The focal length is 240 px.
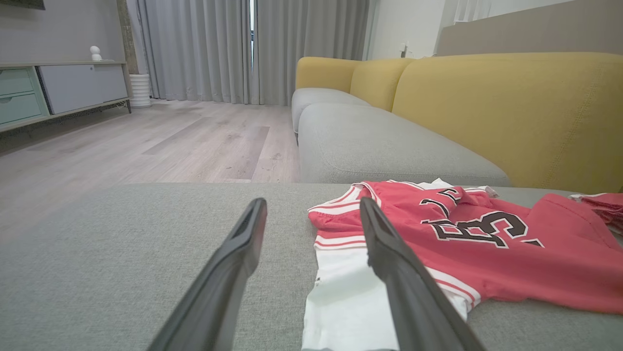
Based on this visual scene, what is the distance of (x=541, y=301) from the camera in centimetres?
20.8

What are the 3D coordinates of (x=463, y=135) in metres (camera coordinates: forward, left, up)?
(0.920, -0.593, 0.198)

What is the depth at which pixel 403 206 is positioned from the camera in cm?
31.4

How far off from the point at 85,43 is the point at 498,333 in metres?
3.346

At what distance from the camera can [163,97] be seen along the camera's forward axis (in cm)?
331.7

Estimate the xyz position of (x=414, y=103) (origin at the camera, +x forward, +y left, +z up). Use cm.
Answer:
(131.4, -57.2, 45.9)

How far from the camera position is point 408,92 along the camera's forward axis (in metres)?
1.390

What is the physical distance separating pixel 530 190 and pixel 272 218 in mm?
532

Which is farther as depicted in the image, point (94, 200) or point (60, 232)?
point (94, 200)

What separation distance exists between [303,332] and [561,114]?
32.27 inches

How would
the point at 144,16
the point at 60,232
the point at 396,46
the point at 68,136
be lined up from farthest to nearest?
the point at 144,16
the point at 396,46
the point at 68,136
the point at 60,232

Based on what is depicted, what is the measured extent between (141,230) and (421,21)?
89.93 inches

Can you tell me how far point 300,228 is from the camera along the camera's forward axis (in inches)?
11.33

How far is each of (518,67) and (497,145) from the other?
0.251 metres

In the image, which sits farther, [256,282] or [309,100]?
[309,100]

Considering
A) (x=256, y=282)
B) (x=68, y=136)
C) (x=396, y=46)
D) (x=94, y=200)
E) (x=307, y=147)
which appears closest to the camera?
(x=256, y=282)

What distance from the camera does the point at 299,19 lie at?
307.8 centimetres

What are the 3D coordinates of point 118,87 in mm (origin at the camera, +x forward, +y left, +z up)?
(2185, 1822, 924)

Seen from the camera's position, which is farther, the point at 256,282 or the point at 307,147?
the point at 307,147

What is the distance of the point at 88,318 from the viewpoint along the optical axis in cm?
17.4

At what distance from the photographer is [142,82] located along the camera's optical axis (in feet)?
8.455

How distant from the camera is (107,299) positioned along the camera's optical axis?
7.47 inches

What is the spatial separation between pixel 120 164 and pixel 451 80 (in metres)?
1.722
